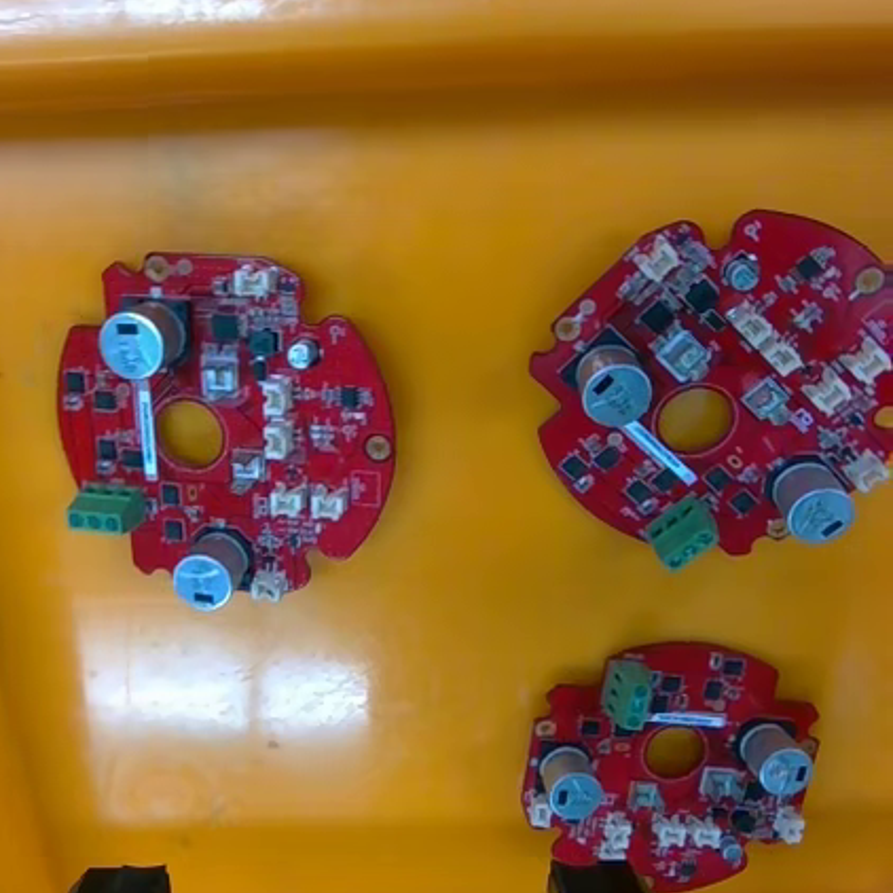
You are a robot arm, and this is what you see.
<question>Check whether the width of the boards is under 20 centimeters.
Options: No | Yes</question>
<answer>Yes</answer>
